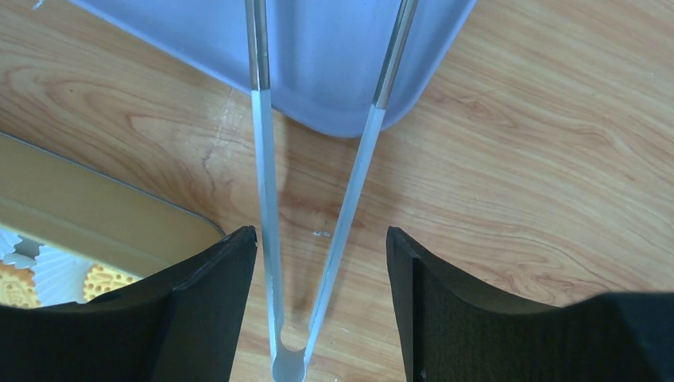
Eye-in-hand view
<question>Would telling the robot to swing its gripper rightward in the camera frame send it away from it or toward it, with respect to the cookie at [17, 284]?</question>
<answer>Away from it.</answer>
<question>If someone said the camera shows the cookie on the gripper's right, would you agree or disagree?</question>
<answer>Disagree.</answer>
